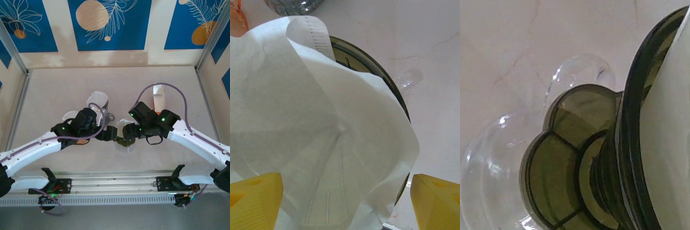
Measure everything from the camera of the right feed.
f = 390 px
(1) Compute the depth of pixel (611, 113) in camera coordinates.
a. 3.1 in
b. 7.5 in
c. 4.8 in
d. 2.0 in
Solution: b. 7.5 in
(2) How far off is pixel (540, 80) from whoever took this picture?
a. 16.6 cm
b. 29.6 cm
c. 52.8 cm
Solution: b. 29.6 cm
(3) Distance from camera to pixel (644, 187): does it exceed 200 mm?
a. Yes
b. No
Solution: b. No
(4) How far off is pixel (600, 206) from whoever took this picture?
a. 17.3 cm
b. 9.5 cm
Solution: a. 17.3 cm
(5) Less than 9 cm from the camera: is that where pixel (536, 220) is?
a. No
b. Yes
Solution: a. No
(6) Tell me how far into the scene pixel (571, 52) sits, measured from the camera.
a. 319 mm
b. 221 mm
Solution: a. 319 mm
